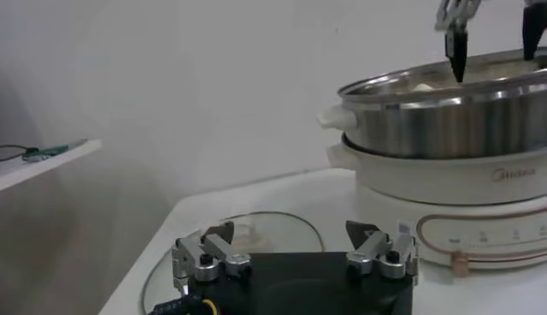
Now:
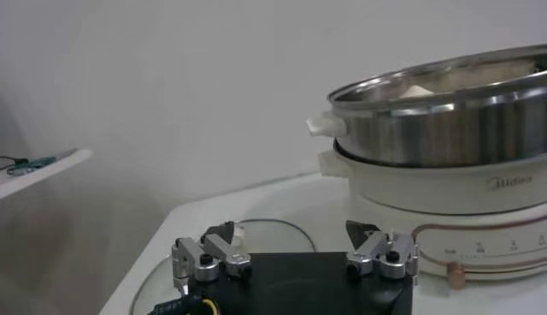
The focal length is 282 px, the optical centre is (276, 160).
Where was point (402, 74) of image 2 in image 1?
[409, 72]
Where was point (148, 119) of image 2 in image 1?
[157, 112]
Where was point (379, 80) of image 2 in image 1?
[387, 77]
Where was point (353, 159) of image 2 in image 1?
[362, 151]
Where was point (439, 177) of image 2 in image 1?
[445, 168]
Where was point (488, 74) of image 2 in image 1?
[493, 73]
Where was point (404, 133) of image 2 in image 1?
[412, 125]
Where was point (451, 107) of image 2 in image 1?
[458, 101]
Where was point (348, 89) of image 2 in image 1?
[358, 85]
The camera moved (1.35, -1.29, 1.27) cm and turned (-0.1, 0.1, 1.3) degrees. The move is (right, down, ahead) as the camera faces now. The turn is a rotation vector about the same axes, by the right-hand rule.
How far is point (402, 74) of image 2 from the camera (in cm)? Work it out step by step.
In image 1: (409, 72)
Lens distortion: small
Without the rotation = (409, 72) rotated by (0.1, -0.1, -1.3) degrees = (406, 69)
Shift in y = 69 - 74 = -5 px, too small to triangulate
Depth ≈ 49.2 cm
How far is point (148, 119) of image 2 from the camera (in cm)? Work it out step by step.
In image 1: (157, 112)
Lens distortion: small
Without the rotation = (157, 112) rotated by (0.1, -0.1, -1.3) degrees = (155, 114)
Shift in x = 155 - 148 = 7 px, too small to triangulate
Depth ≈ 69.0 cm
